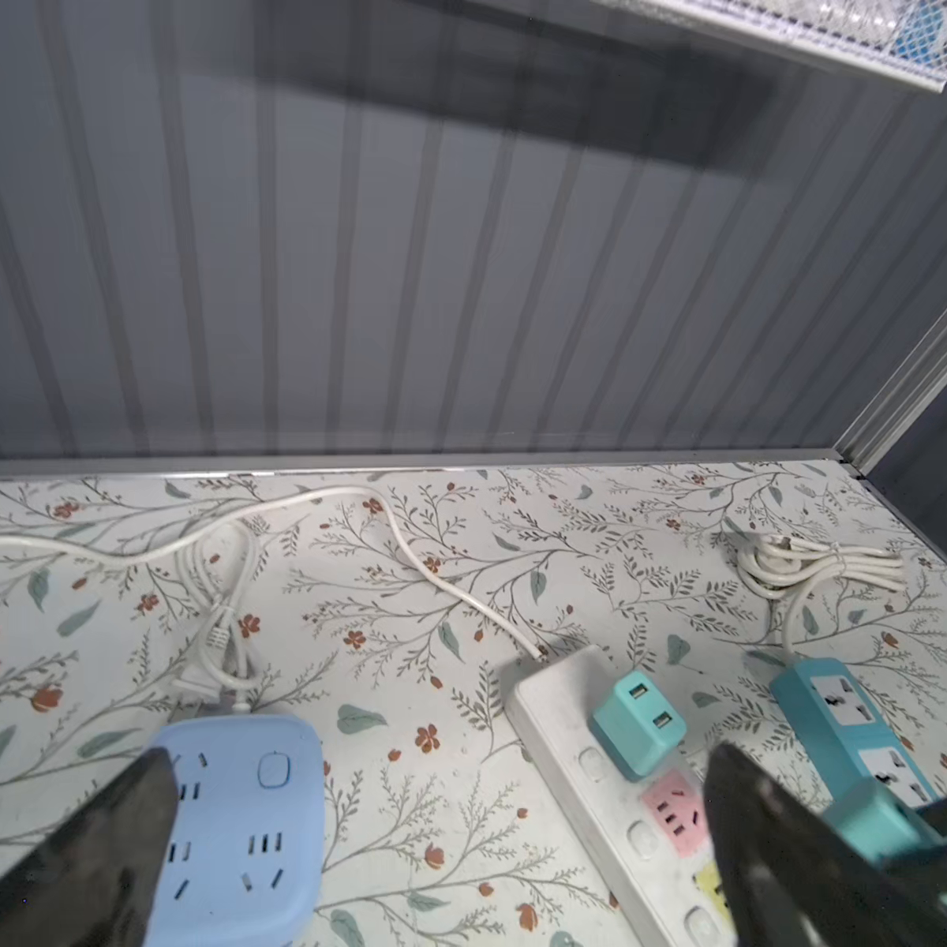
Moving sideways at a steady speed, the teal power strip would exit the picture quickest by heading which way, right or left?
right
To touch the teal power strip and then the light-blue socket block at 245,827, should the gripper travel to the right or left?
left
Which side of centre, left or right, is the only one the light-blue socket block at 245,827 is absent from?
right
